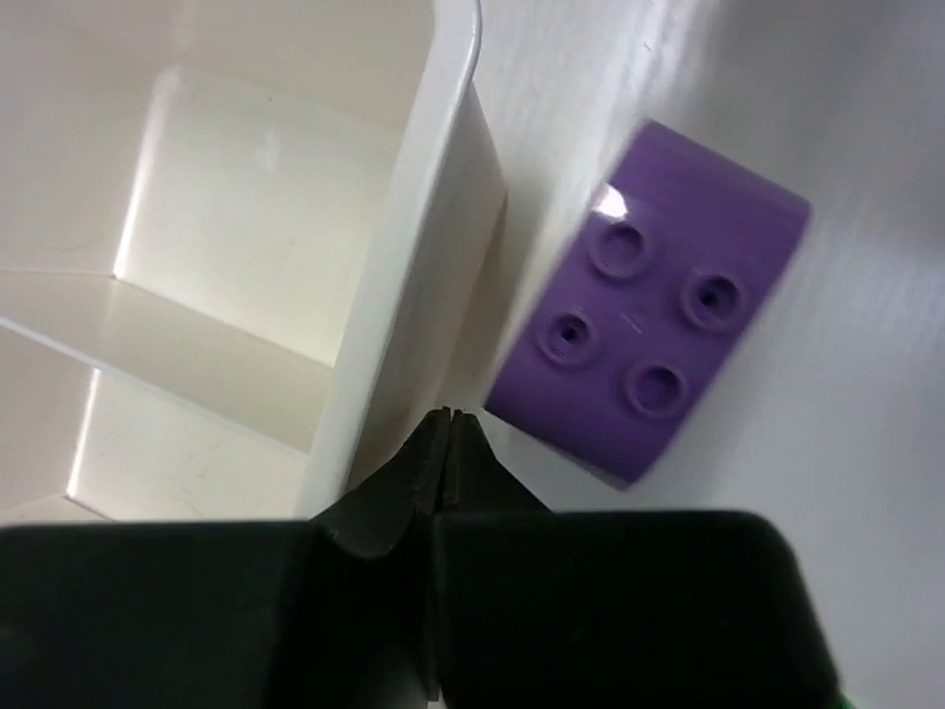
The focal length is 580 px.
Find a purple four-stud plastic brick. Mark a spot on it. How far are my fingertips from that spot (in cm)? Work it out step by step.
Where the fingertips would meet: pixel (451, 427), depth ≈ 14.9 cm
Purple four-stud plastic brick: pixel (650, 340), depth ≈ 9.2 cm
Forward = object depth − fingertip depth = 9.2 − 14.9 = -5.7 cm
Right of the fingertips ≈ 3.4 cm
Down from the fingertips ≈ -2.1 cm
Total distance = √(forward² + right² + down²) = √((-5.7)² + 3.4² + (-2.1)²) = 7.0 cm
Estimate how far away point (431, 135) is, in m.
0.091
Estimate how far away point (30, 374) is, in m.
0.196
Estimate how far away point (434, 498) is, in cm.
9.0
